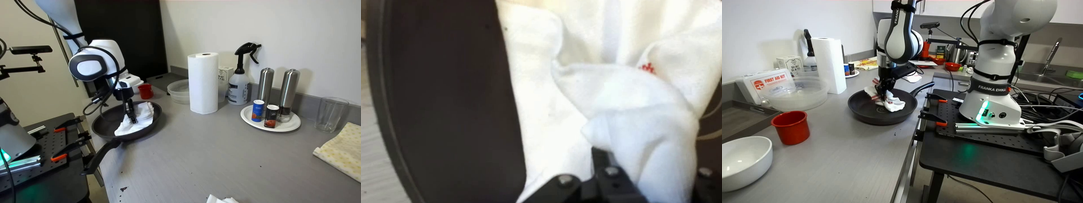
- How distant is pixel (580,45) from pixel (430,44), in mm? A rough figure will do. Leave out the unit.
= 84
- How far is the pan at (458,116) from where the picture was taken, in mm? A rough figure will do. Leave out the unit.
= 208
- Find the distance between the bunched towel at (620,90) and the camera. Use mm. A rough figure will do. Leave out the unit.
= 143
